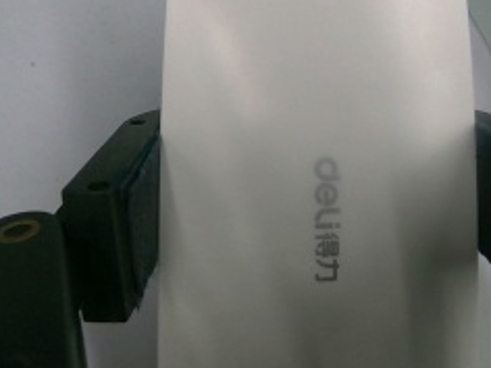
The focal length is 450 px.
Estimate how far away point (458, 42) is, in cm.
8.8
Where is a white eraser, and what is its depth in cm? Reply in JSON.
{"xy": [319, 265], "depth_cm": 8.5}
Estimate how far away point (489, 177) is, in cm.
8.6
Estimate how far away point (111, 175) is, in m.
0.07
